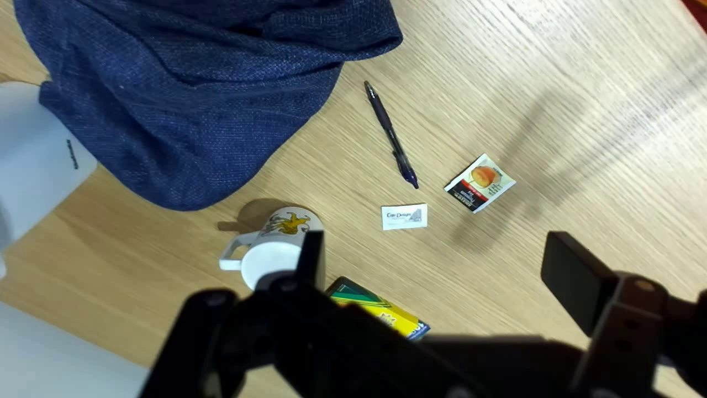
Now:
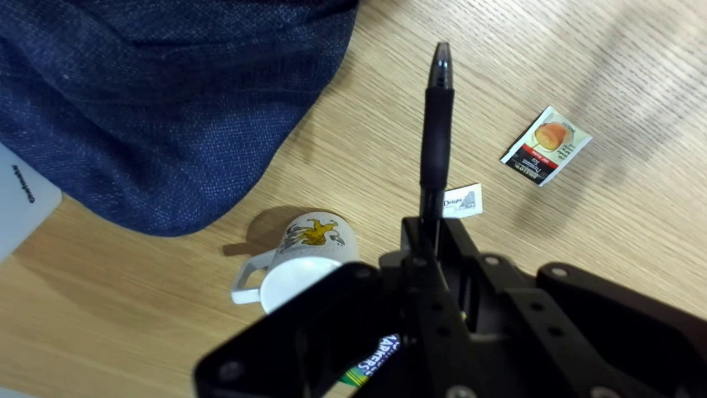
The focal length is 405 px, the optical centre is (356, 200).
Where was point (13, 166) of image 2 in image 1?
[67, 140]
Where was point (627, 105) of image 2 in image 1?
[544, 161]
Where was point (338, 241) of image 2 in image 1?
hidden
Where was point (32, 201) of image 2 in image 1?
[76, 168]
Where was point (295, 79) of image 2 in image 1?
[290, 107]
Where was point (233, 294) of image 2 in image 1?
[220, 261]
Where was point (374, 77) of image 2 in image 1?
[352, 112]
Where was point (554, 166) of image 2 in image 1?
[485, 199]
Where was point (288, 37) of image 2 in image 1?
[286, 83]
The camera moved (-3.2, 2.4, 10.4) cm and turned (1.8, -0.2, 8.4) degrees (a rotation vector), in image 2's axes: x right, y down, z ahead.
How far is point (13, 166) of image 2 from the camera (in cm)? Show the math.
Same point in image 1: (67, 140)
Lens distortion: small
With the camera's turn undone = (67, 140) rotated by (-1.8, 0.2, -8.4) degrees = (65, 195)
Disparity in x = 65 - 13 = 52 px
Pixels from centre = 65 - 356 = -291 px
Depth = (focal length * move right - pixels from centre * move ahead) / disparity = (405 * (-3.2) - (-291) * 10.4) / 52 = (-1296 - (-3026.4)) / 52 = 1730.4 / 52 = 33.3 cm
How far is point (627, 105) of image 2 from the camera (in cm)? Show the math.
Same point in image 1: (544, 161)
Lens distortion: small
With the camera's turn undone = (544, 161) rotated by (-1.8, 0.2, -8.4) degrees = (538, 147)
Disparity in x = 538 - 627 = -89 px
Pixels from centre = 538 - 356 = 182 px
Depth = (focal length * move right - pixels from centre * move ahead) / disparity = (405 * (-3.2) - 182 * 10.4) / (-89) = (-1296 - 1892.8) / (-89) = -3188.8 / (-89) = 35.8 cm
